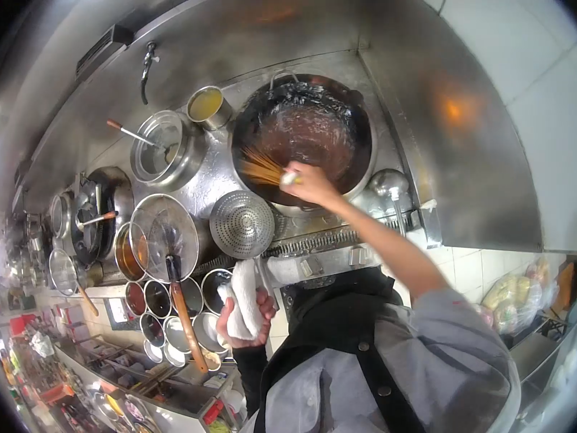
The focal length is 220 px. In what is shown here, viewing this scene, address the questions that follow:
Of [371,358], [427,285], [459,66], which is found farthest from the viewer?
[459,66]

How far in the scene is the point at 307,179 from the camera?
49.7 centimetres

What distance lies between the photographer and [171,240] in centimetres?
67.3

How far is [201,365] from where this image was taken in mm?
592

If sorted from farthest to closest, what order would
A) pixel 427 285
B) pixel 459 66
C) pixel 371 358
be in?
1. pixel 459 66
2. pixel 427 285
3. pixel 371 358

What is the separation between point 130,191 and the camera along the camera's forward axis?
3.151ft

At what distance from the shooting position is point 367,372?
0.19 metres

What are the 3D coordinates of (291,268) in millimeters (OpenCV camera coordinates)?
(11, 176, 744)

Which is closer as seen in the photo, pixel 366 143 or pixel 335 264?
pixel 366 143

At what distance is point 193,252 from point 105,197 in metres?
0.69

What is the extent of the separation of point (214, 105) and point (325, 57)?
0.53 m

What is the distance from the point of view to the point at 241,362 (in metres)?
0.37

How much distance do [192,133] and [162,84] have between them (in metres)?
0.42

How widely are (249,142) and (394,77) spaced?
639 millimetres

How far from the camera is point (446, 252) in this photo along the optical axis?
53.55 inches

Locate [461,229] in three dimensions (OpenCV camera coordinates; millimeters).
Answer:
(627, 44, 621)

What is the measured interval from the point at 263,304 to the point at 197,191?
703mm

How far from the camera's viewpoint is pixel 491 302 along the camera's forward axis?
108.7cm

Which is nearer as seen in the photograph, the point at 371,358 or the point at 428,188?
the point at 371,358

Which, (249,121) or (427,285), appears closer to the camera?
(427,285)

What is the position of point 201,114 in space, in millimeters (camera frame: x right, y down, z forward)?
(-401, -462, 880)

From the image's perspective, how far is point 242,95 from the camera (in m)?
0.93

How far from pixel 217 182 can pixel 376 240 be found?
2.262 feet
